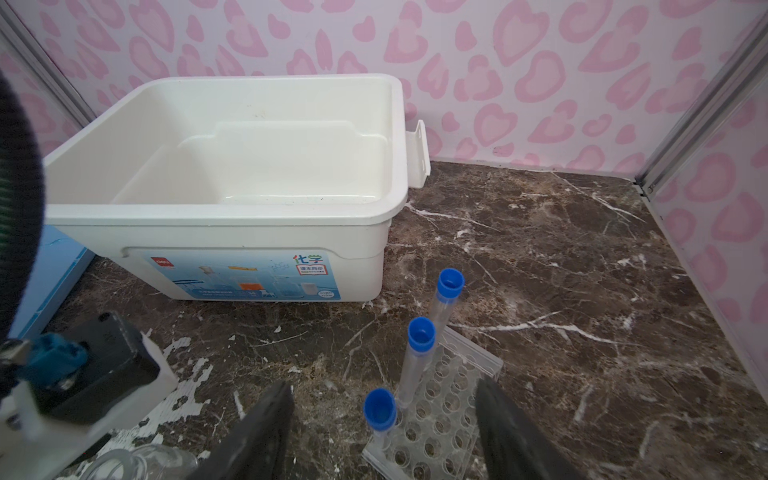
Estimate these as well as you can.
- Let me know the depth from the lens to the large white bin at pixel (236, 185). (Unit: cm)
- 43.9 centimetres.
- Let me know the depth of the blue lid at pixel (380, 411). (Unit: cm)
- 12.9 centimetres.
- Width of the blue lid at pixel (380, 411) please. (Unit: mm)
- 16 millimetres.
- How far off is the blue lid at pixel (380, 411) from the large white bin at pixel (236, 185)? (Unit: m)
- 0.422 metres.
